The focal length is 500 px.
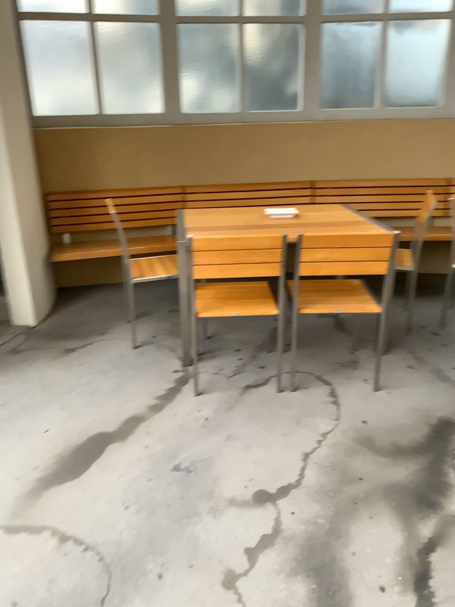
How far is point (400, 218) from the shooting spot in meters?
3.81

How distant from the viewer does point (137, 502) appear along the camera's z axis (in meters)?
1.88

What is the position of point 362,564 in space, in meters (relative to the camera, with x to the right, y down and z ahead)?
(0.44, 0.86, 1.61)

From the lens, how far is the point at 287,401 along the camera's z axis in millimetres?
2535

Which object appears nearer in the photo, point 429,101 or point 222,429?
point 222,429

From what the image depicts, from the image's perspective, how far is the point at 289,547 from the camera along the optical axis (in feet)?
5.50

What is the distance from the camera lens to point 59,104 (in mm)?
3871

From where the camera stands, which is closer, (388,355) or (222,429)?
(222,429)

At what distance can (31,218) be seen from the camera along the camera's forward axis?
3445 millimetres

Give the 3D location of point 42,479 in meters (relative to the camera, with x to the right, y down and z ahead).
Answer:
(-0.73, 0.73, 2.00)

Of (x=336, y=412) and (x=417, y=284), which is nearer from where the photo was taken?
(x=336, y=412)

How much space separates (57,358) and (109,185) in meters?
1.60

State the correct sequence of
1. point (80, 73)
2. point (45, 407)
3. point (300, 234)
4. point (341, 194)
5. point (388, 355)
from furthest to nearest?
point (341, 194) → point (80, 73) → point (388, 355) → point (45, 407) → point (300, 234)

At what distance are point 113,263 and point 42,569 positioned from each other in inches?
107

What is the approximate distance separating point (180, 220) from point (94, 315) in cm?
144

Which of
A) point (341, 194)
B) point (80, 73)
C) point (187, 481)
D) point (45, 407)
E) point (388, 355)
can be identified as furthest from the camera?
point (341, 194)

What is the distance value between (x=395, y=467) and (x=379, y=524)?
338mm

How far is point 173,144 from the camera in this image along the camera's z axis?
4.04 metres

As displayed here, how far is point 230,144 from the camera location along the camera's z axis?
413 centimetres

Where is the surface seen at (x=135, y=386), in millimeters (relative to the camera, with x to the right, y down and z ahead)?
(-487, 477, 2680)

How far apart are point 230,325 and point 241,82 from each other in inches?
82.7

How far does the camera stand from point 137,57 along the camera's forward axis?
3.90 meters

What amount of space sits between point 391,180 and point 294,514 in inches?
124
